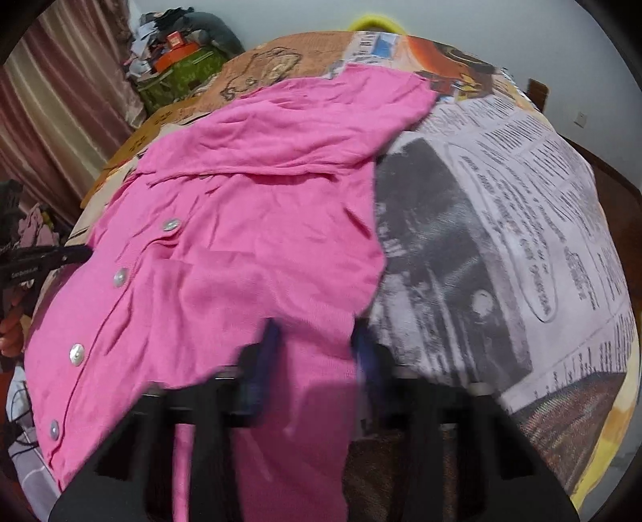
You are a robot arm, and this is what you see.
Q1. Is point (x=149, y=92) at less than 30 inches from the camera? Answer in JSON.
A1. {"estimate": false}

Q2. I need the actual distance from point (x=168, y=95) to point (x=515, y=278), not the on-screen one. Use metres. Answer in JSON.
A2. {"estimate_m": 1.826}

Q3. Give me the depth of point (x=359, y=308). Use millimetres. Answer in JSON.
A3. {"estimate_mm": 120}

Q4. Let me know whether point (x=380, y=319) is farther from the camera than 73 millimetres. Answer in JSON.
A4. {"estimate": true}

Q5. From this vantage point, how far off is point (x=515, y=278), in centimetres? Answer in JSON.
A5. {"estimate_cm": 10.0}

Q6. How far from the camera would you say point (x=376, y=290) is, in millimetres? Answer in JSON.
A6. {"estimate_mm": 129}

